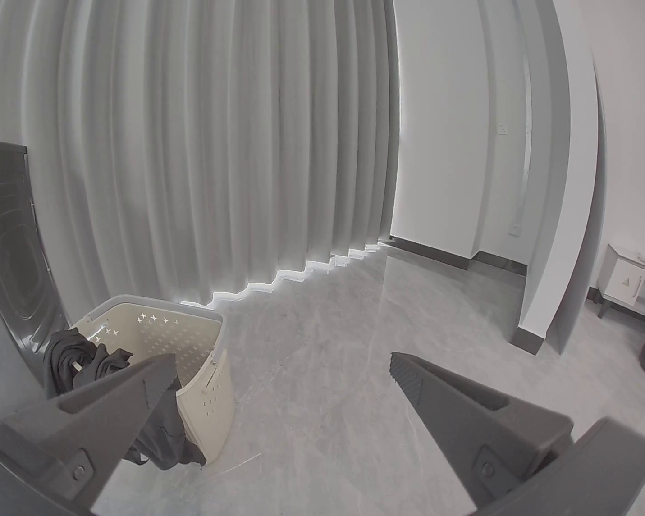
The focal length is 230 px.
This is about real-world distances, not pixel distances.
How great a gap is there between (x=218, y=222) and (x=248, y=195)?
0.20 meters

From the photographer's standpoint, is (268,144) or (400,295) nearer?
(268,144)

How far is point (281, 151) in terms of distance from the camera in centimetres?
114.4

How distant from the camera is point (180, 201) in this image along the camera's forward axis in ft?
2.81

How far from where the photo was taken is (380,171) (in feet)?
5.77

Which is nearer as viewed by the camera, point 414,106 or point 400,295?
point 400,295

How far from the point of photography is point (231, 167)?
945 millimetres

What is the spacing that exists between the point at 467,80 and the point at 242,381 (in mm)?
2153

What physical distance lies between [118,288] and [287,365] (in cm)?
76.9

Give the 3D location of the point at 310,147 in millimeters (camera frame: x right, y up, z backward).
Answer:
(-51, 601, -1190)

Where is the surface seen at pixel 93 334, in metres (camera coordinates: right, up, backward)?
(-0.568, -0.214, -0.408)

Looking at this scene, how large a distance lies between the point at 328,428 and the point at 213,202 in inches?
38.59

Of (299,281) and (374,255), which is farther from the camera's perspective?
(374,255)

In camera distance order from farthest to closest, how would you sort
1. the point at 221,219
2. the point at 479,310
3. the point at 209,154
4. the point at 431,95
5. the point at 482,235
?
the point at 482,235, the point at 431,95, the point at 479,310, the point at 221,219, the point at 209,154

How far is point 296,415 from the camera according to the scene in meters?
0.63

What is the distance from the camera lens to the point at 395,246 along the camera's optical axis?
2.10 m

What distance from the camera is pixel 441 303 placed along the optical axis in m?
1.26

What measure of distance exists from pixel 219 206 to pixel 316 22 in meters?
1.20

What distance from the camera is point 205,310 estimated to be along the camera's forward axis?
0.52 metres

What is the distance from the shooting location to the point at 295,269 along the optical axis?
1.46m

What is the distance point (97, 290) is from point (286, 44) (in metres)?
1.51

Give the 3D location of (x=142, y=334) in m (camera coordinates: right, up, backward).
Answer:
(-0.526, -0.244, -0.558)

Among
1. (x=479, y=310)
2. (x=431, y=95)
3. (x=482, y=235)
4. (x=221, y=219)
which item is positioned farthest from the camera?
(x=482, y=235)
